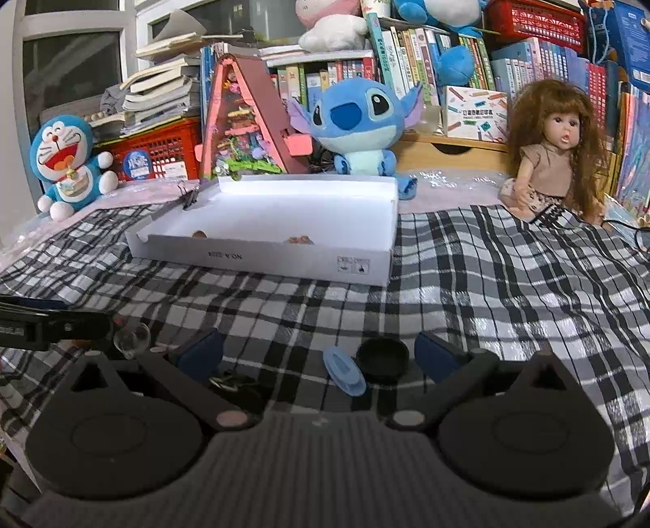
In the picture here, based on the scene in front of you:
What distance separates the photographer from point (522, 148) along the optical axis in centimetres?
38.2

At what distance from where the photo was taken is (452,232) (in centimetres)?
30.0

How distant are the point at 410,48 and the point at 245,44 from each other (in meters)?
0.37

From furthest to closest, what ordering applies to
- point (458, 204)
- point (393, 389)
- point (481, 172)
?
point (481, 172) → point (458, 204) → point (393, 389)

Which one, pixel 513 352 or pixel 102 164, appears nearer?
pixel 513 352

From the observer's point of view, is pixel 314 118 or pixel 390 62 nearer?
pixel 314 118

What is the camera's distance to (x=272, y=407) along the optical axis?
0.16 metres

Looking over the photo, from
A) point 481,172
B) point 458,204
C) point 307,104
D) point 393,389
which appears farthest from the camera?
point 307,104

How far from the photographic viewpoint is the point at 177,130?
54.3 cm

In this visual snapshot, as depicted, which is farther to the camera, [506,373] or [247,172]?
[247,172]

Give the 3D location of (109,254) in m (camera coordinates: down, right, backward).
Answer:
(-0.005, -0.270, -0.320)

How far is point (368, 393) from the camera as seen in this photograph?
0.17 metres

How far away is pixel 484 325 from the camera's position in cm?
20.3

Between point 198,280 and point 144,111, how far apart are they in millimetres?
510

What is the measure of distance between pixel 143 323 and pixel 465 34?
688 millimetres

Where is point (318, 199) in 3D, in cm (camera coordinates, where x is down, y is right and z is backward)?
(-8.6, -0.4, -43.3)

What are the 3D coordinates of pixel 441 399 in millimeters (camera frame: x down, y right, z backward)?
(33, 28, -61)

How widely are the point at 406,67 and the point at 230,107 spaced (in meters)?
0.34

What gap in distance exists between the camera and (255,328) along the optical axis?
213mm

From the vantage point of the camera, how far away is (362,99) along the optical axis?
1.251 ft

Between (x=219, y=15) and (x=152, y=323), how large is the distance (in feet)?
3.07

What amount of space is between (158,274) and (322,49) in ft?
1.64

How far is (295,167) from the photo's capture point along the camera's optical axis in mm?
489
